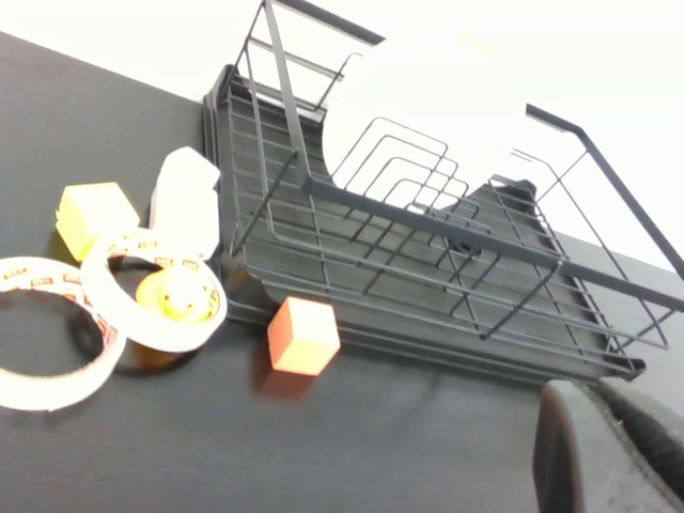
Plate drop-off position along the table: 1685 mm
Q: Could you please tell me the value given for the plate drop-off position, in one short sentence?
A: The plate drop-off position is given as 1685 mm.
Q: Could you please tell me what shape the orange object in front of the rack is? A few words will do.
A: A cube
Q: Tell me the distance from the viewpoint to the rack at pixel (428, 219). Report lengths in mm.
A: 427
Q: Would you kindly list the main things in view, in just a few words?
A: Dish rack, plate, tape rolls, blocks, rubber duck, white object, gripper
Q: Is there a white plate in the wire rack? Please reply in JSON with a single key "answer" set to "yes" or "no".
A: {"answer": "yes"}
Q: Distance between pixel (283, 409) and the rack at pixel (428, 219) please
Report lengths in mm.
A: 157
